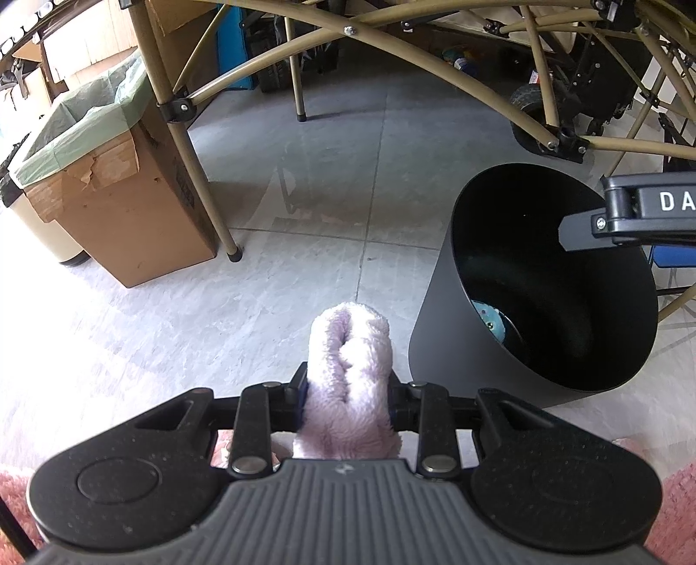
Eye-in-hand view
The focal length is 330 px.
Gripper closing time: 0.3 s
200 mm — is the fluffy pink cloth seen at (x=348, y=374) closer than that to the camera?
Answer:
yes
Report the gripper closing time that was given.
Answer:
The gripper closing time given is 0.3 s.
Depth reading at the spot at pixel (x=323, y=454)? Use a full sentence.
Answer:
Measured from the camera, the spot at pixel (x=323, y=454) is 96 mm away.
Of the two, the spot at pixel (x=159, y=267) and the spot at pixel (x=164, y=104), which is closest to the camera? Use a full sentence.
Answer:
Of the spot at pixel (x=164, y=104) and the spot at pixel (x=159, y=267), the one nearer the lens is the spot at pixel (x=164, y=104).
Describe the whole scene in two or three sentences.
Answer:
A black gripper holds a pale, fluffy piece of fabric above a grey tiled floor. A dark open bin stands on the right, and a cardboard box lined with a pale green bag is on the left. Tan metal tubes with black joints cross the upper part of the view.
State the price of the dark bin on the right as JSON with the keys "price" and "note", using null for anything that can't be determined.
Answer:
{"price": null, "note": "The price can't be told from the photo."}
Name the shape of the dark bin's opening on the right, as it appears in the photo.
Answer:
Round, roughly oval
